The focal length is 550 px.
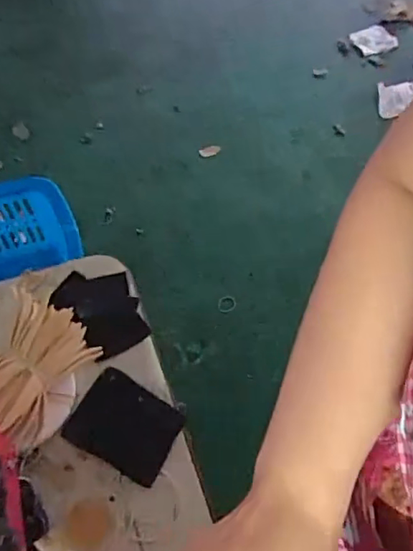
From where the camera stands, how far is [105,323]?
603mm

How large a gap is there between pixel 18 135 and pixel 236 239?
0.854 meters

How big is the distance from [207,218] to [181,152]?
28.1cm

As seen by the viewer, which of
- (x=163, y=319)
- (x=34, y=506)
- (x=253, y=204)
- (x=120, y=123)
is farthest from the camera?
(x=120, y=123)

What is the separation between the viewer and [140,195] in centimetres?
169.2

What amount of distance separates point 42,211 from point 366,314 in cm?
89.0

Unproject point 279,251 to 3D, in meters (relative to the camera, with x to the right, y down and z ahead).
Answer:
(0.225, -0.077, 1.723)

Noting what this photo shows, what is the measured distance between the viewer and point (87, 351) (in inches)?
22.16

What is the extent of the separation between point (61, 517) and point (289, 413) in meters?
0.306

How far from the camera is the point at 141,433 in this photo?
54.8 cm

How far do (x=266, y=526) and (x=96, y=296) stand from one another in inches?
15.37

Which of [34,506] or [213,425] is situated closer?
[34,506]

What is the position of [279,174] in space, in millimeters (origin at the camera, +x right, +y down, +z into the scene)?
(236, -328, 1781)

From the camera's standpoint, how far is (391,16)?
214.7 centimetres

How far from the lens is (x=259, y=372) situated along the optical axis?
54.53 inches

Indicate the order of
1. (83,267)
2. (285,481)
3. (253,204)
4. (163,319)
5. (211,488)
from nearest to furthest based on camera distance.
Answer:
(285,481) → (83,267) → (211,488) → (163,319) → (253,204)

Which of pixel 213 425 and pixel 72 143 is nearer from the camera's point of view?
pixel 213 425

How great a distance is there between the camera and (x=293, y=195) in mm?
1761

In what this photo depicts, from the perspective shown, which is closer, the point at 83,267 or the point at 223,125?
the point at 83,267

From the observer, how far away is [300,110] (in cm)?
185.1

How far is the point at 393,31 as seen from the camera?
82.81 inches

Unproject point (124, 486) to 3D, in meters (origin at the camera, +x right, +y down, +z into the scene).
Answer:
(-0.076, 0.194, 0.523)

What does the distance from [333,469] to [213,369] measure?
1092 millimetres
